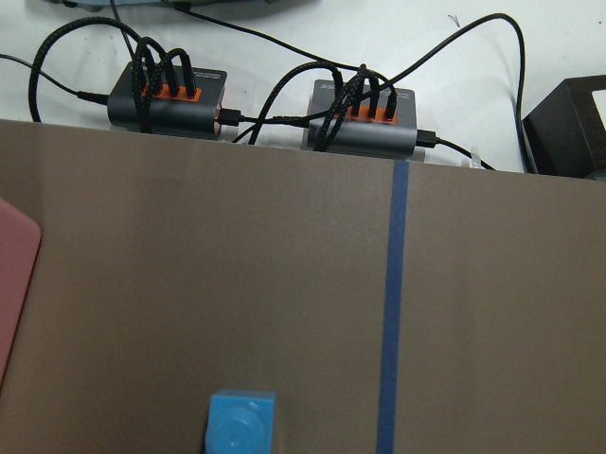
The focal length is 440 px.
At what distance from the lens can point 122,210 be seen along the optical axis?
0.28 meters

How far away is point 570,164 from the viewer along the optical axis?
1.202 ft

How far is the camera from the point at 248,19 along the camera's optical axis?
444mm

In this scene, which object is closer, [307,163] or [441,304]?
[441,304]

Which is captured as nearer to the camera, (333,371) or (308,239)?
(333,371)

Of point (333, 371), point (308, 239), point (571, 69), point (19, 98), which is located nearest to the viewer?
point (333, 371)

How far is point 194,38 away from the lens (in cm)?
43.7

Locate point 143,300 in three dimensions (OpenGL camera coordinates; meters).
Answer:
(-0.097, -0.045, -0.264)

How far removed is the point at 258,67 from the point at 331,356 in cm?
29.5

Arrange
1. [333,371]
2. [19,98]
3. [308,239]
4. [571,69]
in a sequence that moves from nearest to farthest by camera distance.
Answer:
[333,371] → [308,239] → [19,98] → [571,69]

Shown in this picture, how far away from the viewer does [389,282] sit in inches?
10.76

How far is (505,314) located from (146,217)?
233 millimetres

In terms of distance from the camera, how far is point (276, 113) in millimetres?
417

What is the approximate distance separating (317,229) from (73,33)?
0.34 m

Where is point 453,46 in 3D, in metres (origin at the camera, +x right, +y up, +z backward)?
(0.152, 0.182, -0.445)

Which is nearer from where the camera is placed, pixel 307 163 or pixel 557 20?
pixel 307 163

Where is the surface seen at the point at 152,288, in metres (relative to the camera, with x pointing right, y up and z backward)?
(-0.092, -0.039, -0.266)

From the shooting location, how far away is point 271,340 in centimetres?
26.1

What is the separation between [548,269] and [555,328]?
0.04m

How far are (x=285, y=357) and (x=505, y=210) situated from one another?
17.1cm

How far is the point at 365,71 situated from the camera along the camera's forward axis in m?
0.34

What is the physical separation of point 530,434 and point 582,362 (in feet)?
0.18

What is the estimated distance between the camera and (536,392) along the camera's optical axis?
10.19 inches
